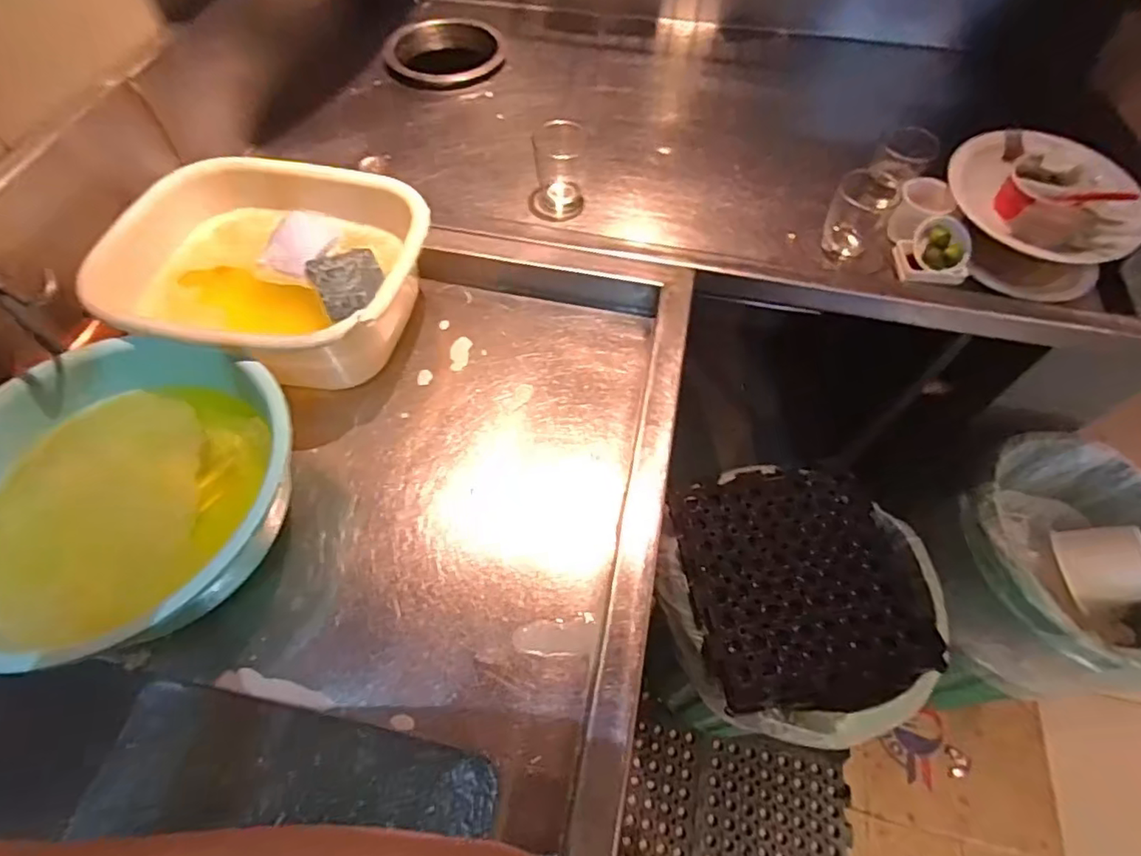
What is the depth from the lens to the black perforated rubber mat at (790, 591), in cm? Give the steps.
Edge pixels: (687, 596), (931, 596)
True size across the line of sight ≈ 34.0 cm
Size in pixels = 931 - 687 = 244 px
Focal length ≈ 580 px
Distance = focal length · true size / size in pixels = 580 · 34.0 / 244 = 80.8 cm
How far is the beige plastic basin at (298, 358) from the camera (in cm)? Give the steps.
Edge pixels: (77, 272), (418, 272)
True size across the line of sight ≈ 40.6 cm
Size in pixels = 418 - 77 = 341 px
Distance = focal length · true size / size in pixels = 580 · 40.6 / 341 = 69.1 cm
